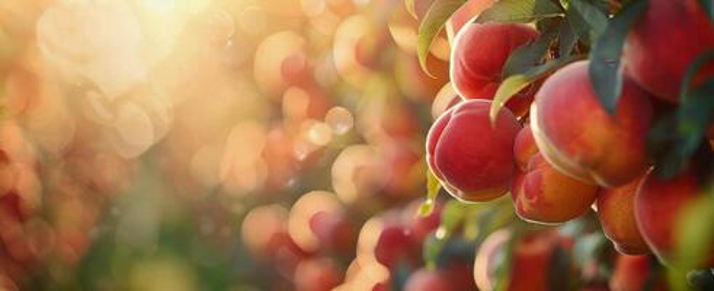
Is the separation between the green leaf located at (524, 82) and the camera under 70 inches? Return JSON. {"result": true}
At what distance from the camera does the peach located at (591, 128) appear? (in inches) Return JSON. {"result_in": 36.2}
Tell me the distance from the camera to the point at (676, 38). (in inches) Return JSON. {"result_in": 35.2}
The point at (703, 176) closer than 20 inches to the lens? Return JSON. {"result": false}
